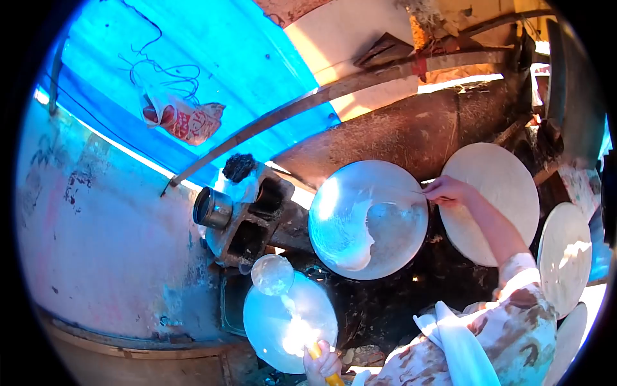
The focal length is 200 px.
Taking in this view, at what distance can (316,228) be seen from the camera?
0.634m

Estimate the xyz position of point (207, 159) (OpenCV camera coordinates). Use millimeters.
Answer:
(-498, -182, 787)

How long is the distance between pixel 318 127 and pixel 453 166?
20.13 inches

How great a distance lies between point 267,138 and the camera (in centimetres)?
75.3

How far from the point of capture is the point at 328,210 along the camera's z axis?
2.063ft

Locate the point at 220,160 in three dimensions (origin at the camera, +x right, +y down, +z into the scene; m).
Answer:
(-0.441, -0.177, 0.816)

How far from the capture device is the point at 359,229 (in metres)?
0.558

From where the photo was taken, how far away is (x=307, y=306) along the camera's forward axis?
1.719 feet

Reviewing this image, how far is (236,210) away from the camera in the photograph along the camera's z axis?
63.5cm

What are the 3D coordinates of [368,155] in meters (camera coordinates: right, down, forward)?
(0.240, -0.203, 0.882)

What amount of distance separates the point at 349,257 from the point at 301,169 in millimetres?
542

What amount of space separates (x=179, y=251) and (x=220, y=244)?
0.457 m

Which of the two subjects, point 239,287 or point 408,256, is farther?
point 239,287

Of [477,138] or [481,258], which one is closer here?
[481,258]

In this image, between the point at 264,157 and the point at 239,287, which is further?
the point at 239,287

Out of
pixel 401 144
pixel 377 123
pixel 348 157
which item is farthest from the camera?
pixel 348 157

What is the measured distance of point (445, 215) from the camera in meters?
0.450

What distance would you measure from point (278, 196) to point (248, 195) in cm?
14.7

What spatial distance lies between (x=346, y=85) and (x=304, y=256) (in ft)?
2.740

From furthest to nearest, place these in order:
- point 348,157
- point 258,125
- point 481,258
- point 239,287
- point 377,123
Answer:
point 239,287 > point 348,157 > point 377,123 > point 258,125 > point 481,258

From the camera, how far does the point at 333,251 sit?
22.75 inches

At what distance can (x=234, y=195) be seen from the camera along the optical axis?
64.7cm

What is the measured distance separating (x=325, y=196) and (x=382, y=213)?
0.667 feet
